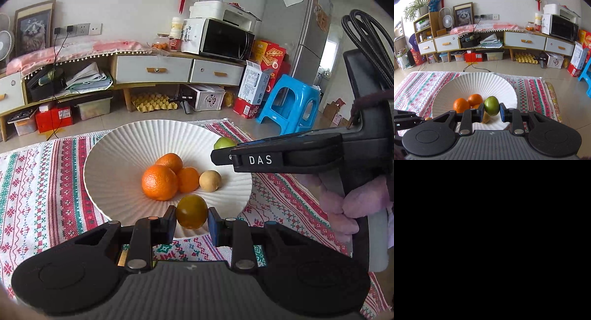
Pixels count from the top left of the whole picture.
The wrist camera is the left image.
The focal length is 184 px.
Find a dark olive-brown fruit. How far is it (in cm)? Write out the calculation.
Location: (191, 211)
Opposite edges: (191, 194), (191, 229)
Apparent size = 229 - 194 = 35 px
True size ≈ 3.0 cm
Distance from the camera = focal length · true size / apparent size = 184 · 3.0 / 35 = 15.8 cm
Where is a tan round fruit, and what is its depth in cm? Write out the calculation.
Location: (209, 181)
Opposite edges: (198, 181), (221, 181)
Apparent size = 221 - 198 = 23 px
True size ≈ 2.8 cm
Distance from the camera = focal length · true size / apparent size = 184 · 2.8 / 23 = 22.4 cm
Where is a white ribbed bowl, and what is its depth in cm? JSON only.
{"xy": [103, 157], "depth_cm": 22.1}
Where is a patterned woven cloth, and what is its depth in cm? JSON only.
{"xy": [44, 177], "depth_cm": 20.1}
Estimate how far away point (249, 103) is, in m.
1.303
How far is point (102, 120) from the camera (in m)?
0.982
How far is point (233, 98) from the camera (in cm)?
142.9
